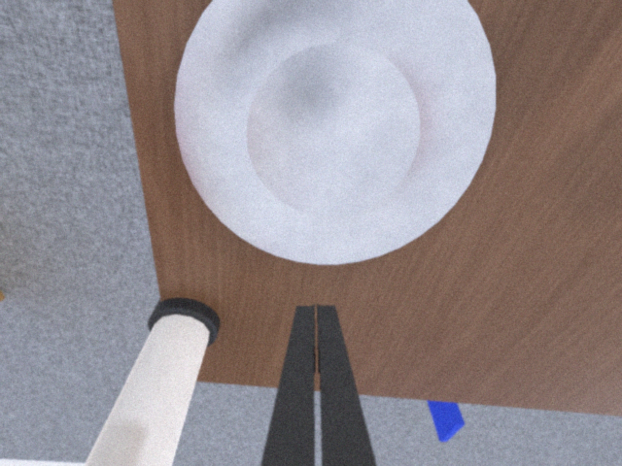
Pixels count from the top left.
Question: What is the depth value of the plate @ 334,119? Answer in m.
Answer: 0.259m

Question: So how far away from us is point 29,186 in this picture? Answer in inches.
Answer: 52.2in

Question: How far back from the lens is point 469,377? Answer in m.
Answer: 0.508m

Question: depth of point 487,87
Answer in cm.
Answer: 23.6cm

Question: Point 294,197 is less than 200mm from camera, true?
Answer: Nope

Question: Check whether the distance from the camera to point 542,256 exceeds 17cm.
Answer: Yep

